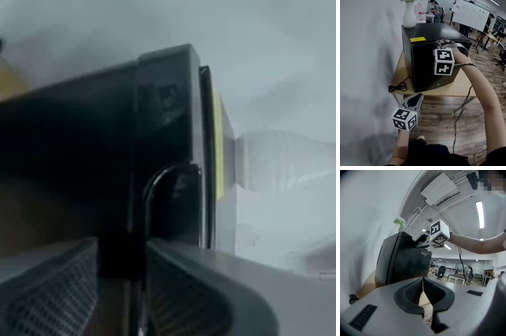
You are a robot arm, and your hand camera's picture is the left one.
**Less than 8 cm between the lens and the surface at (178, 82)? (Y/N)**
N

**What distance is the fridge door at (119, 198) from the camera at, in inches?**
It's 4.7 in away.

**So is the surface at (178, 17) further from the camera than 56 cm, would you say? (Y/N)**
N

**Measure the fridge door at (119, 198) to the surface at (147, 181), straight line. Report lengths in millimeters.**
Roughly 17 mm.

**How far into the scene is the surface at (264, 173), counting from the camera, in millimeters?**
Approximately 348 mm.

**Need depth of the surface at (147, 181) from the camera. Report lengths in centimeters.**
Close to 11.8 cm.

